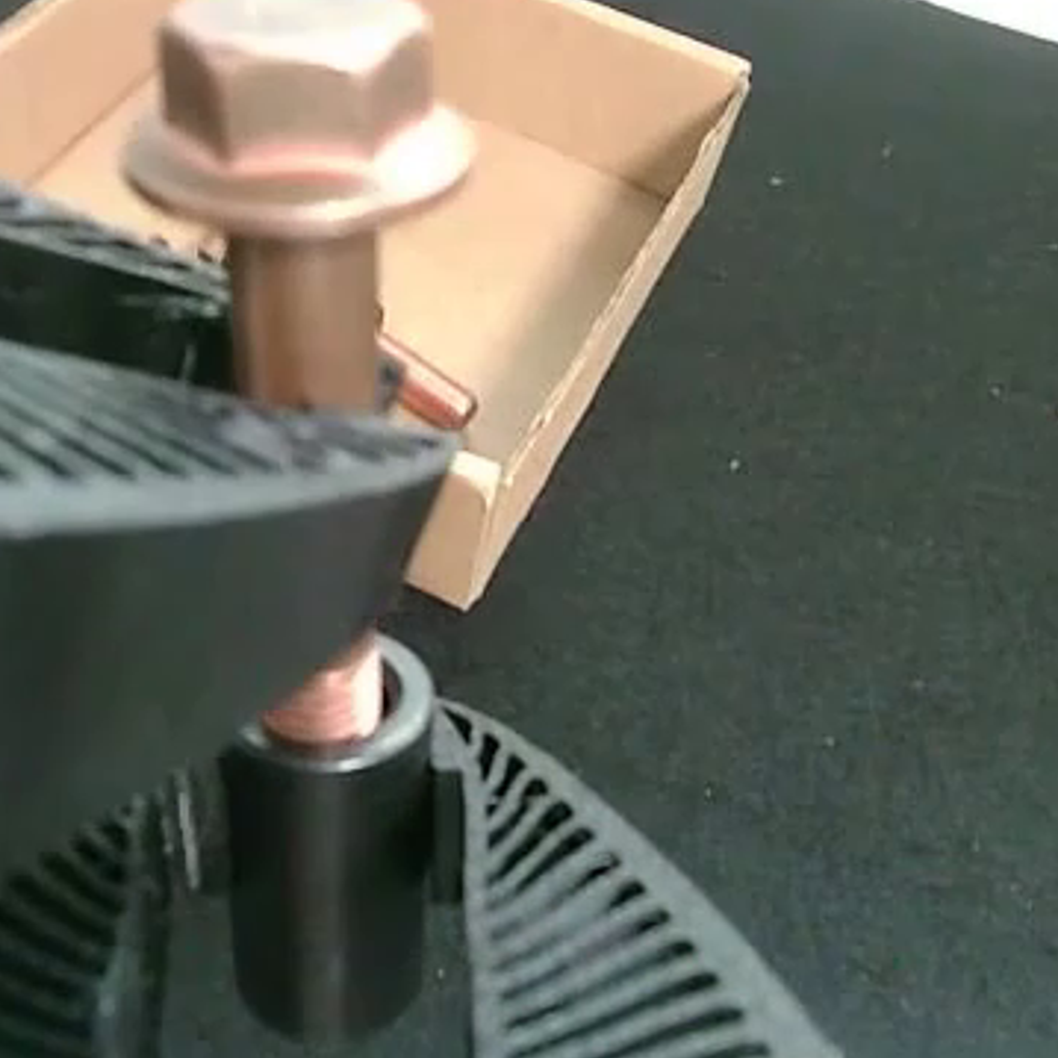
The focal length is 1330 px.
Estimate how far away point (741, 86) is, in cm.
32.7
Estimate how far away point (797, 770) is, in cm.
25.6
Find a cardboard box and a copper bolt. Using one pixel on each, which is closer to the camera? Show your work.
Cardboard box: at (599, 110), depth ≈ 34.4 cm
Copper bolt: at (299, 131), depth ≈ 7.0 cm
Compare the depths: 7.0 < 34.4
Closer: copper bolt
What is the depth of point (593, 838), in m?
0.107
